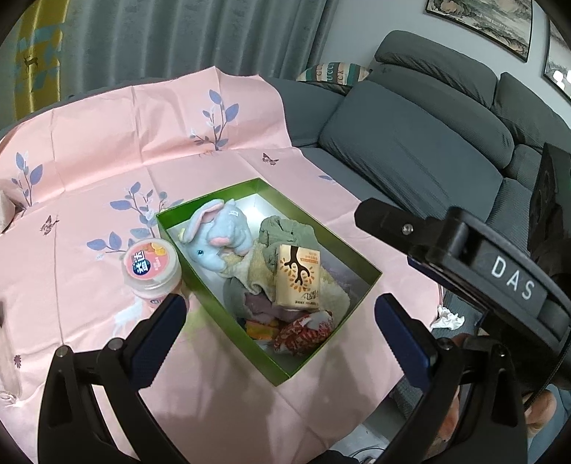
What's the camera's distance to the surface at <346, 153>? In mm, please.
~743 mm
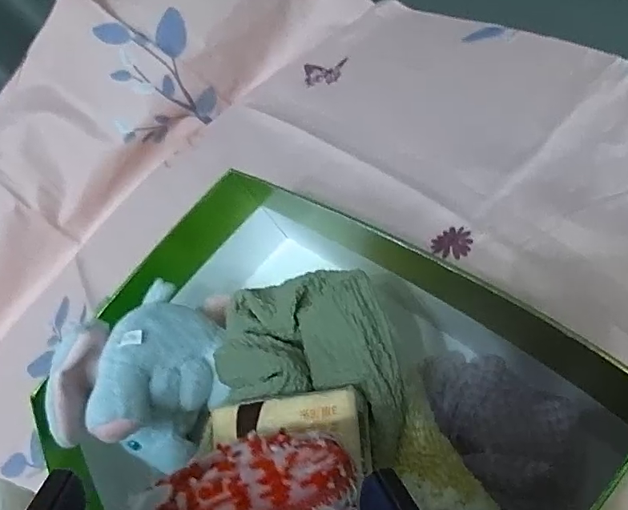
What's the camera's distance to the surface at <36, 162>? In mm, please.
~526 mm
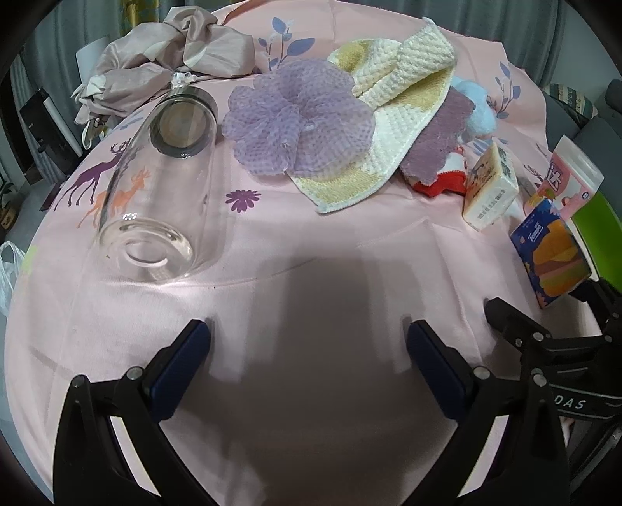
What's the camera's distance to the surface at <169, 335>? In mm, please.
~101 mm
